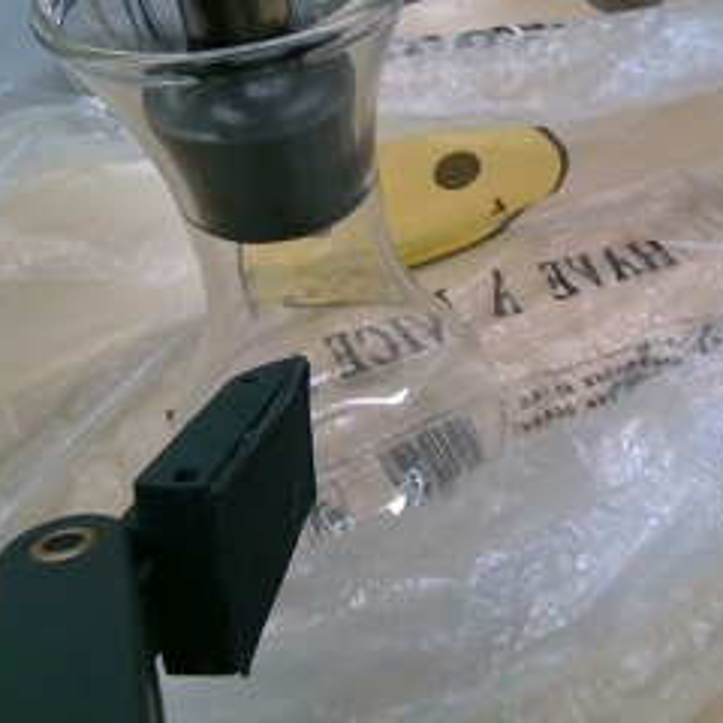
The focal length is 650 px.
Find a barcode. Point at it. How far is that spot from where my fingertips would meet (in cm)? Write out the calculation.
Where the fingertips would meet: pixel (523, 399), depth ≈ 11.2 cm
Barcode: pixel (426, 459), depth ≈ 20.4 cm
Forward = object depth - fingertip depth = 20.4 - 11.2 = 9.2 cm
Right of the fingertips ≈ -2.2 cm
Down from the fingertips ≈ 2.4 cm
Straight-line distance = sqrt(forward^2 + right^2 + down^2) = sqrt(9.2^2 + (-2.2)^2 + 2.4^2) = 9.8 cm
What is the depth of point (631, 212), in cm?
27.1
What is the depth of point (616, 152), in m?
0.263
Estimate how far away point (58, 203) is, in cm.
19.3
